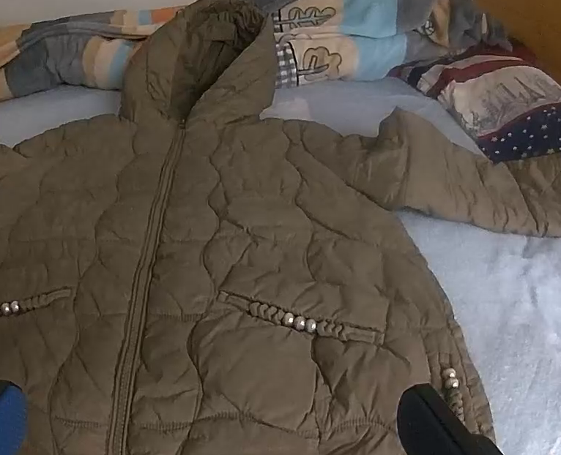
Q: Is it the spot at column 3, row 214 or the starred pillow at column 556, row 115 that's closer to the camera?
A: spot at column 3, row 214
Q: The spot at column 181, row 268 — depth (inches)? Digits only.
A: 13.3
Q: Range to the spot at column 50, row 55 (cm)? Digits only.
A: 81.0
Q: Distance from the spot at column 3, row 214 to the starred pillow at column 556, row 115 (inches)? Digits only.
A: 33.5
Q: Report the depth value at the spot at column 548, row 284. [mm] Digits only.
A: 413
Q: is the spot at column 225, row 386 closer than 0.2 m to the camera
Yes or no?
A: no
